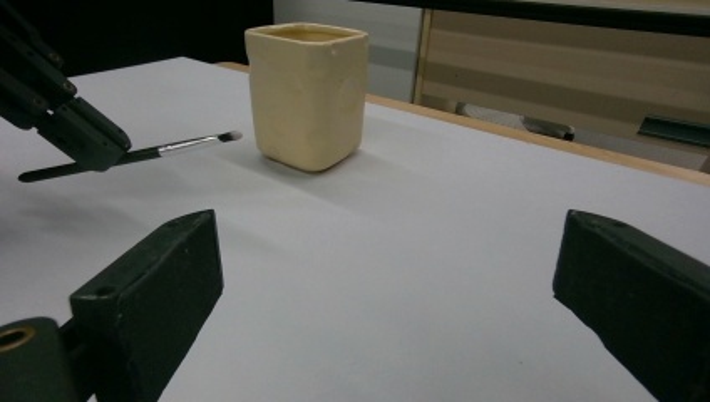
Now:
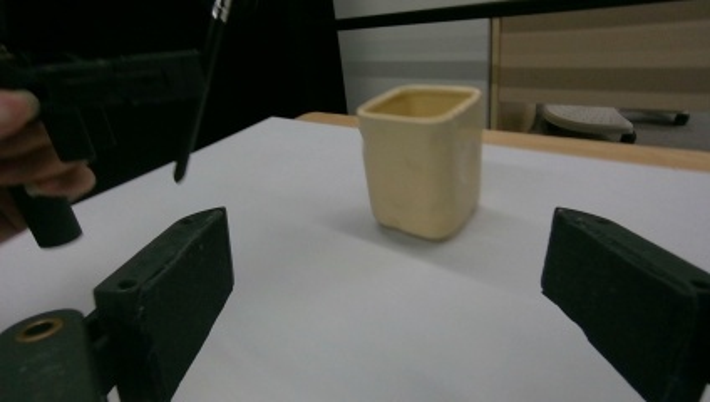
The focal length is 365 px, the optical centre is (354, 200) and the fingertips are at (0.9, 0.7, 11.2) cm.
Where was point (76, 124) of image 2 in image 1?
out of view
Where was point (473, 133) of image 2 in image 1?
[354, 72]
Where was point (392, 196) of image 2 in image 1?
[273, 123]
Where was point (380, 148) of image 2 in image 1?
[264, 68]
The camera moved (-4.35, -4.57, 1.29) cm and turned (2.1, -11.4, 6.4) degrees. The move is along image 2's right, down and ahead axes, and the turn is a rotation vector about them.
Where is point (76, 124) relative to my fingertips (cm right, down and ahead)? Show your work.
In image 1: out of view, so can't triangulate
Depth by eye ~ 18.6 cm
Right of the camera = (x - centre x) * depth / focal length = (76 - 354) * 18.6 / 365 = -14.2 cm
Down from the camera = (y - centre y) * depth / focal length = (124 - 200) * 18.6 / 365 = -3.9 cm
Offset = (right, down, depth) - fingertips = (-14.2, -3.9, 18.6) - (0.9, 0.7, 11.2) = (-15.1, -4.6, 7.4) cm
Is that point where the fingertips would close? no
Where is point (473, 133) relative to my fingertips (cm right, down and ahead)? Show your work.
In image 1: (354, 72)
Lens distortion: small
Corrected for the turn = (354, 72) rotated by (-2.1, 11.4, -6.4) degrees = (413, 82)
Disparity in x = 413 - 473 = -60 px
Pixels from centre = 413 - 354 = 59 px
Depth = (focal length * move right - pixels from centre * move ahead) / disparity = (365 * (-4.35) - 59 * 1.29) / (-60) = (-1587.75 - 76.11) / (-60) = -1663.86 / (-60) = 27.7 cm
Right of the camera = (x - centre x) * depth / focal length = (473 - 354) * 27.7 / 365 = 9.0 cm
Down from the camera = (y - centre y) * depth / focal length = (133 - 200) * 27.7 / 365 = -5.1 cm
Offset = (right, down, depth) - fingertips = (9.0, -5.1, 27.7) - (0.9, 0.7, 11.2) = (8.1, -5.8, 16.5) cm
Is that point where the fingertips would close? no
